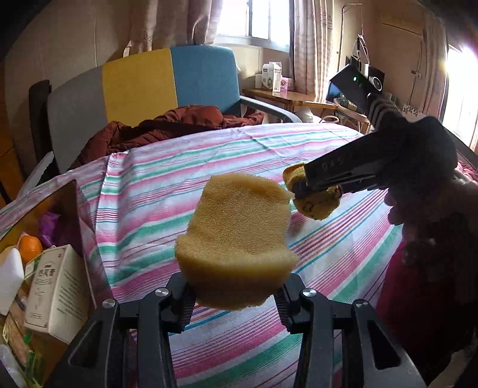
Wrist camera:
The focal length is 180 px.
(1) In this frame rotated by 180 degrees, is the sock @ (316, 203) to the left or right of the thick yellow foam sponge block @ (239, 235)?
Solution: Left.
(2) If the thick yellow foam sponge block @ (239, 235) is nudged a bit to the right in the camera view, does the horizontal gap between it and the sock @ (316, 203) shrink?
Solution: Yes.
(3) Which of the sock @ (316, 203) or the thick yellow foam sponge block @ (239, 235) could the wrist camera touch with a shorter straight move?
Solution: The thick yellow foam sponge block.
